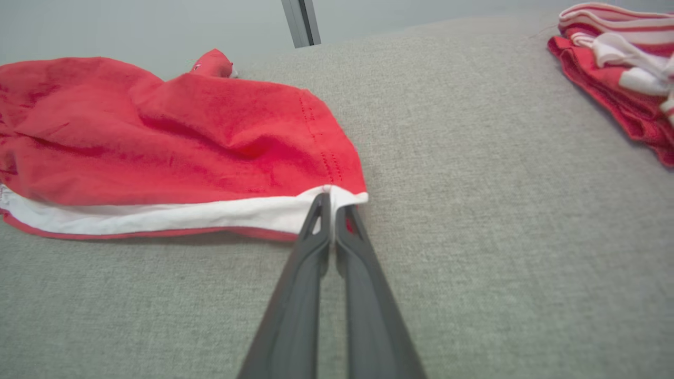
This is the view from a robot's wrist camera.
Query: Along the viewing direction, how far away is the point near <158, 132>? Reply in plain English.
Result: It's 17.2 centimeters away.
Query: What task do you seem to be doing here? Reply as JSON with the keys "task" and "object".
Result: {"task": "folding or arranging clothing", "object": "red garment with a white band"}
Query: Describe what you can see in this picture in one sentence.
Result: A gripper's dark grey fingers are at the edge of a red garment with a white band, which lies on a grey fabric-like surface, with a folded stack of red and white cloth at the upper right.
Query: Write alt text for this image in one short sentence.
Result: Gripper fingers at the edge of a red and white garment on a grey surface.
